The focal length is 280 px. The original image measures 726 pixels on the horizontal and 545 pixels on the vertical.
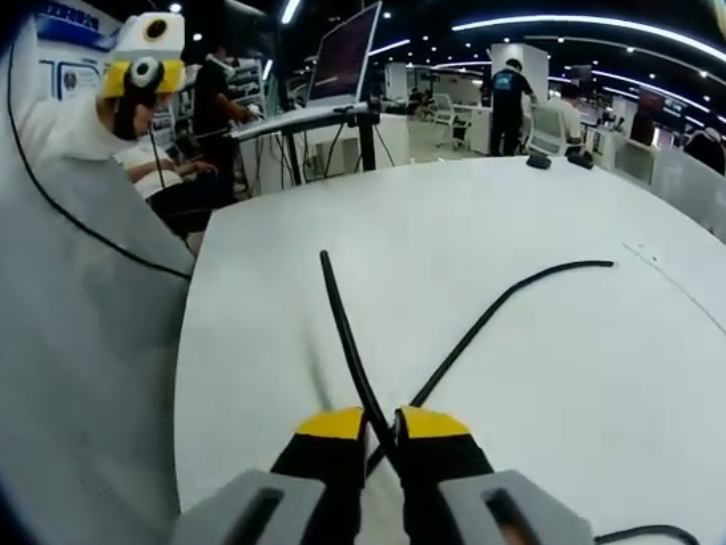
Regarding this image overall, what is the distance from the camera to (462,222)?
353 millimetres

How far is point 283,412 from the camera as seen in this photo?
0.16 m

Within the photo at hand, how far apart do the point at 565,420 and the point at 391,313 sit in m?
0.16

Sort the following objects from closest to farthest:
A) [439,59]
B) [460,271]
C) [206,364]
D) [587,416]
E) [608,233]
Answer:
1. [587,416]
2. [206,364]
3. [460,271]
4. [608,233]
5. [439,59]

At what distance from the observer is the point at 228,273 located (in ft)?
1.01

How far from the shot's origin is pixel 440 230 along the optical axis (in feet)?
1.11

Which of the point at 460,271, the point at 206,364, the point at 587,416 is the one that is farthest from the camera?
the point at 460,271

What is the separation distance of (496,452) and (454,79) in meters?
6.32

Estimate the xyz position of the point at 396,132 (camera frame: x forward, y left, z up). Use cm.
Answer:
(191.3, -23.6, 105.9)

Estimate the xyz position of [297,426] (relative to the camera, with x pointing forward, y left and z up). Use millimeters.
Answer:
(154, 43, -96)

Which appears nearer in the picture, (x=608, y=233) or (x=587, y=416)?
(x=587, y=416)

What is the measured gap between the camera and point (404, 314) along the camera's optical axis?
0.23m

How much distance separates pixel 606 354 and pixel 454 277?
164 mm

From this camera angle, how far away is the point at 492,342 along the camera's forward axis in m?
0.19

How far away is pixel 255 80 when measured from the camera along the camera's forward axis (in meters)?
3.38

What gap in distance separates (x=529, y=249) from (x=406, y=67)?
6172 millimetres

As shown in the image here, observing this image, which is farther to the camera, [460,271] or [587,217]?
[587,217]

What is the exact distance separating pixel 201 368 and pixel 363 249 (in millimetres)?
211

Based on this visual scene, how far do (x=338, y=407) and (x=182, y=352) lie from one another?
0.518 feet

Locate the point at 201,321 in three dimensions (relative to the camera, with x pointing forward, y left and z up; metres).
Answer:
(0.243, 0.162, -0.046)

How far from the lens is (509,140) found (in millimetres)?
2880

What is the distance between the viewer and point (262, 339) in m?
0.22
